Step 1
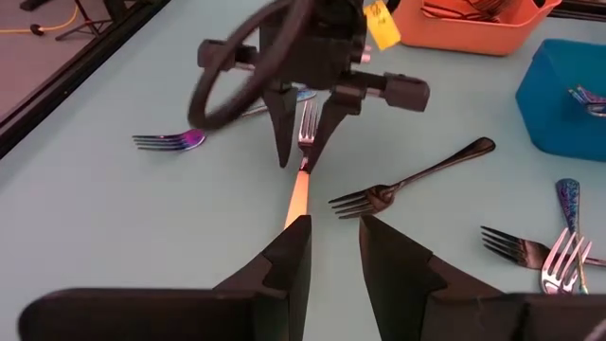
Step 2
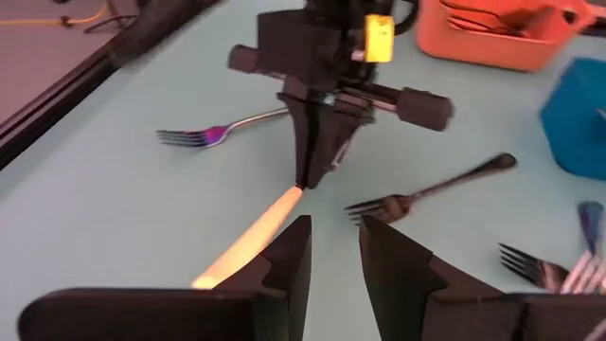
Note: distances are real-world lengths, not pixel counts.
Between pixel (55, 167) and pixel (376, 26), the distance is 314 millimeters.
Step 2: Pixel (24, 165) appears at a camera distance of 290 millimeters.
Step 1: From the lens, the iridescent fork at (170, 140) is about 309 millimeters away.
